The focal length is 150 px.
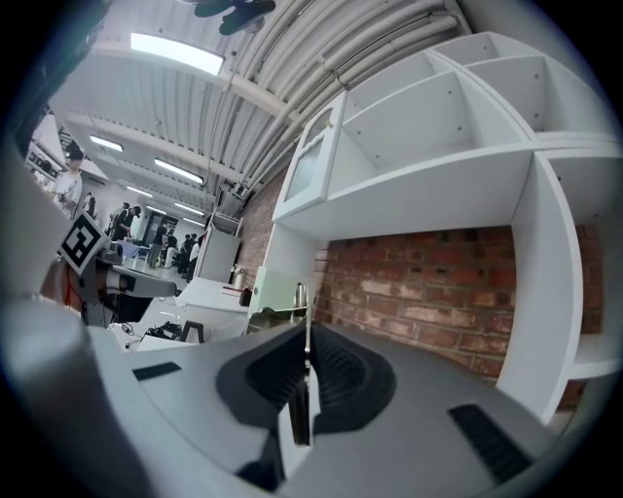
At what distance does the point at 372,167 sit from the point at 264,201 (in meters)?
1.967

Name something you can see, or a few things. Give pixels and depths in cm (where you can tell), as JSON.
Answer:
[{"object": "brick wall", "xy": [428, 302], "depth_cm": 35.2}, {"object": "metal clip", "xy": [309, 342]}]

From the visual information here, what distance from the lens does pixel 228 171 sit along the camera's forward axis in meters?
2.639

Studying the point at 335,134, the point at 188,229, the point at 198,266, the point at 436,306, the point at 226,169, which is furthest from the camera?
the point at 188,229

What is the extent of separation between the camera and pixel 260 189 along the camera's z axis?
110.23 inches

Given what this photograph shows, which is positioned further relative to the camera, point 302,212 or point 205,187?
point 205,187

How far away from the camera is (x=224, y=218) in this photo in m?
2.641

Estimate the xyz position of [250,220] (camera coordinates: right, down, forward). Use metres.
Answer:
(-1.134, -0.512, 2.503)

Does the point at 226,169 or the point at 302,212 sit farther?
the point at 226,169

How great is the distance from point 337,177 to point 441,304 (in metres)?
0.471

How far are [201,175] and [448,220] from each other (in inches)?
173.11

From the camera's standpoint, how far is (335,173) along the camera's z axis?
1.234ft

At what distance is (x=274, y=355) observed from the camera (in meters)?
0.067

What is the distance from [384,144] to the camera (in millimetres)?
441

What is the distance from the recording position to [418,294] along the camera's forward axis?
1.257ft

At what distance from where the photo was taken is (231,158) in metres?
2.437

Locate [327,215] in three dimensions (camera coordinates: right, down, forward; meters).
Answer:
(0.042, -0.097, 0.419)

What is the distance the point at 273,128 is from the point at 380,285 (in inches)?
72.40
